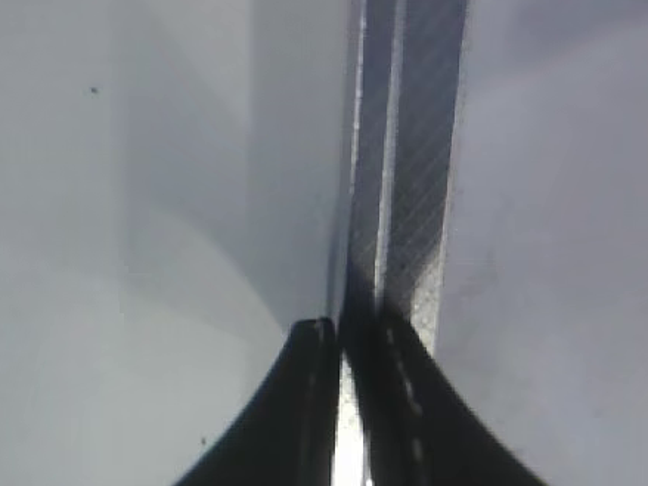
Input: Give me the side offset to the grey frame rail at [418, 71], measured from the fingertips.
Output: Right by 1.0 cm
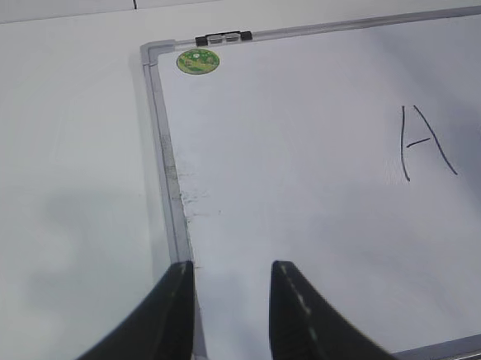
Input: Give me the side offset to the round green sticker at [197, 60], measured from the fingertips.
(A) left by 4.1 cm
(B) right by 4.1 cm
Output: A
